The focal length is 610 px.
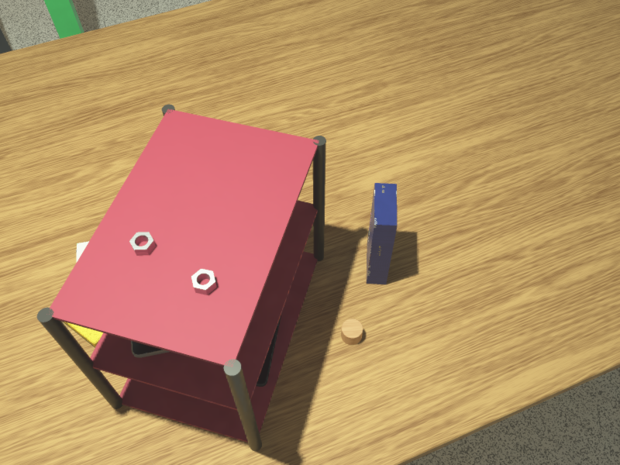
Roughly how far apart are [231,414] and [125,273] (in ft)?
1.066

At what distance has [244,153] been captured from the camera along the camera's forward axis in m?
0.839

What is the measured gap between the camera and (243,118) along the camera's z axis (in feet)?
4.279

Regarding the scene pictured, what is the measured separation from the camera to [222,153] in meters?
0.839

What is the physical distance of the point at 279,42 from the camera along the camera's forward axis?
144.8 cm

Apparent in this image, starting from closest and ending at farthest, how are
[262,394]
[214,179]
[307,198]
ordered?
[214,179], [262,394], [307,198]

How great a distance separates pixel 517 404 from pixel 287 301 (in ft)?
1.329

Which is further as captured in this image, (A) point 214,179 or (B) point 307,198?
(B) point 307,198

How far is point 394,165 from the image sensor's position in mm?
1226

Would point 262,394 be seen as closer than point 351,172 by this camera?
Yes

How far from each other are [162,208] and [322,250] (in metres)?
0.365

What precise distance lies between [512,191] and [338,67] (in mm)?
493

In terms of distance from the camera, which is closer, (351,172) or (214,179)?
(214,179)

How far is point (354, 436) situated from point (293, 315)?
22.3cm

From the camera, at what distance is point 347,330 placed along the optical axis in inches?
38.99

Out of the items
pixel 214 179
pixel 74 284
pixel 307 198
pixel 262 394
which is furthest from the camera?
pixel 307 198

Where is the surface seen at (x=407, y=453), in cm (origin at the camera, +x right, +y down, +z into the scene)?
(14.6, 33.1, 90.6)

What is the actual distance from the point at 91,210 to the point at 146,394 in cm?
40.1

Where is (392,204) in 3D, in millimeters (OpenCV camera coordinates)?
(128, -43, 941)

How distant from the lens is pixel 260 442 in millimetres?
890

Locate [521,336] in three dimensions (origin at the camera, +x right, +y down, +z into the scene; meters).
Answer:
(0.354, 0.174, 1.012)

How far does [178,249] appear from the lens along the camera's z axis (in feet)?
2.462

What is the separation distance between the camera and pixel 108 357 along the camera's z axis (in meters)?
0.831
